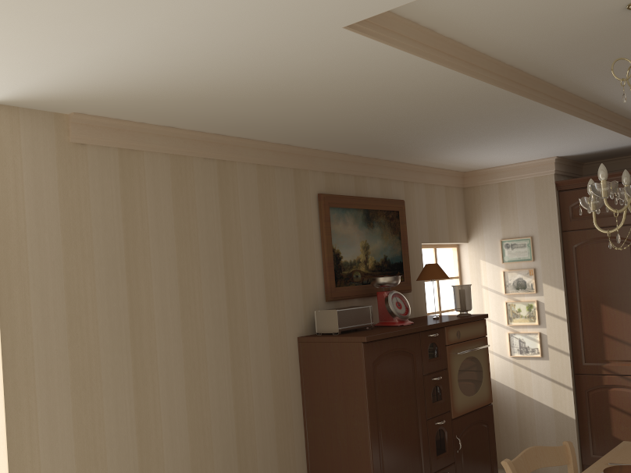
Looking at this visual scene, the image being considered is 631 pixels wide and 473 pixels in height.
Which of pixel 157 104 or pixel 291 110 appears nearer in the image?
pixel 157 104

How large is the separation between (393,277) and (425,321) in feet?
1.34

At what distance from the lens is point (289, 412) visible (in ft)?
13.2

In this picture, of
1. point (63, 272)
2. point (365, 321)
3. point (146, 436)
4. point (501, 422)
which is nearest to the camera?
point (63, 272)

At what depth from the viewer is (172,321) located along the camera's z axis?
343cm

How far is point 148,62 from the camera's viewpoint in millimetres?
2488

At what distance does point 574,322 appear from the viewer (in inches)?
212

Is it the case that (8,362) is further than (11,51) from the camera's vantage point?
Yes

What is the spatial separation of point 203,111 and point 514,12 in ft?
4.69

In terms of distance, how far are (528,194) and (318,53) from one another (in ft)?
11.5

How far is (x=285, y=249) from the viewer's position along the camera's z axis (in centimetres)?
412

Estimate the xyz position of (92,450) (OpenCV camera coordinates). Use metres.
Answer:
(-0.98, 0.95, 3.02)

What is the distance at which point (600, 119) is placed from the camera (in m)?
4.28

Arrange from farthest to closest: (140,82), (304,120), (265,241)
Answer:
(265,241)
(304,120)
(140,82)

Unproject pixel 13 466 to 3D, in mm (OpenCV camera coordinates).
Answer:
(-1212, 923, 2744)

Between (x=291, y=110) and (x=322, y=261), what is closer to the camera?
(x=291, y=110)

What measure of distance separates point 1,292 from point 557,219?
4.14 m

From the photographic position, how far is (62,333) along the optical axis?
2.97 m

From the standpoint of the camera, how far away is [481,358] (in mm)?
4862

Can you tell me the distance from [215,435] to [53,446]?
2.98ft

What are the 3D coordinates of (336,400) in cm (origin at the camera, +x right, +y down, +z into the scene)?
(12, 94, 394)

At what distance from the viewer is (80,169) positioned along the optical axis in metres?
3.12

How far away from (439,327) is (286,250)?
1123 millimetres
